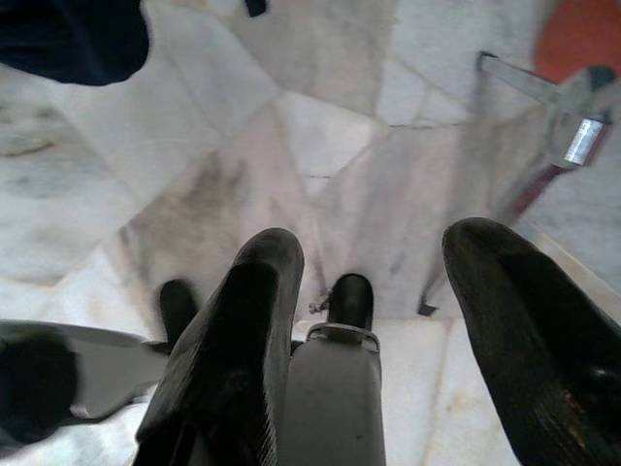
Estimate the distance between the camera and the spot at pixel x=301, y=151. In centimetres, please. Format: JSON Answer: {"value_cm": 61.8}
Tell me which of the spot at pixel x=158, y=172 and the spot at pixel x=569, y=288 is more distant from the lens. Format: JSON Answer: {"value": "spot at pixel x=158, y=172"}
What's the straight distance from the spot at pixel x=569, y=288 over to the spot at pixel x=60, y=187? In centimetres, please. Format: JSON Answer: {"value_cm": 73.7}
